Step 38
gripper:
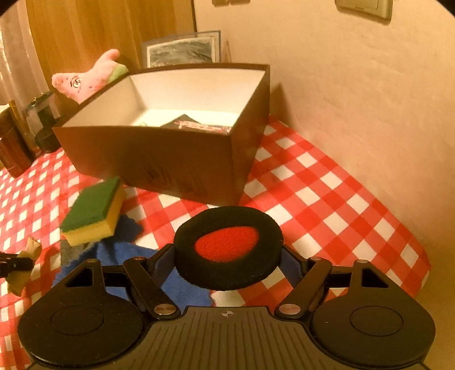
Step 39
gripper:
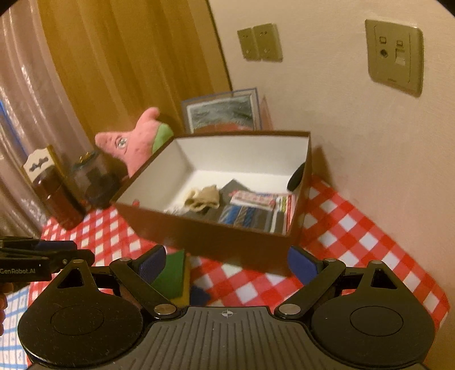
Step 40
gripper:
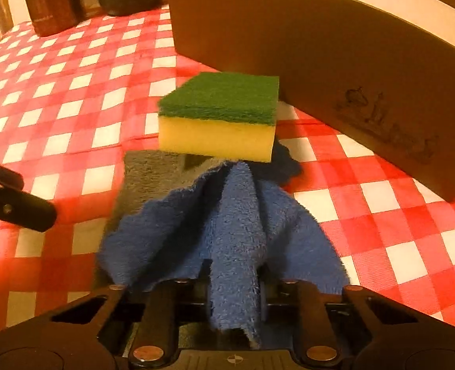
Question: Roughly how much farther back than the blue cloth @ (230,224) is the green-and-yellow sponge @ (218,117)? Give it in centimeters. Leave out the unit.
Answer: 3.7

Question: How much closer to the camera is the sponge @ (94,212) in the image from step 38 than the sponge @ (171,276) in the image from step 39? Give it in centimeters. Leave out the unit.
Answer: 8.8

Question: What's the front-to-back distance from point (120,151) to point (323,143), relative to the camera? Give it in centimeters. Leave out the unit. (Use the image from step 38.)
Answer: 8.3

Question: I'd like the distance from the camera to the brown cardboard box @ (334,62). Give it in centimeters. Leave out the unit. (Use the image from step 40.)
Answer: 20.2

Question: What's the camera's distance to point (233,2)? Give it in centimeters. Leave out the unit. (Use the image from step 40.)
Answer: 22.5

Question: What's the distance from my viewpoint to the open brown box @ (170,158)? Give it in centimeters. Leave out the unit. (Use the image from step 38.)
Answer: 23.6

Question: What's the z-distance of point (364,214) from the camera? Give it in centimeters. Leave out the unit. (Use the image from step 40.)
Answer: 19.5

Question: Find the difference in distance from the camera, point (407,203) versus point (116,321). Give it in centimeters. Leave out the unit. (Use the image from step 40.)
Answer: 12.6

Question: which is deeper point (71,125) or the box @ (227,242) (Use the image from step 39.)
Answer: point (71,125)

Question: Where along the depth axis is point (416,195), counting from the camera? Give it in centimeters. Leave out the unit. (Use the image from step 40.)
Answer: 20.2

